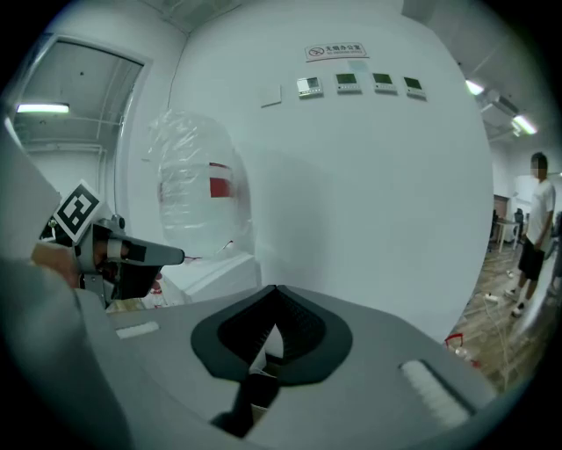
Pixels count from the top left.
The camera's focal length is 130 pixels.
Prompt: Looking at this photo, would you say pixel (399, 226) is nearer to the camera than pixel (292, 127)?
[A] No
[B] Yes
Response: B

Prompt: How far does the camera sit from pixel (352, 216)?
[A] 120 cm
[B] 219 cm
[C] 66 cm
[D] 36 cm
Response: D

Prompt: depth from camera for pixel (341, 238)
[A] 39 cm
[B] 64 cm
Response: A

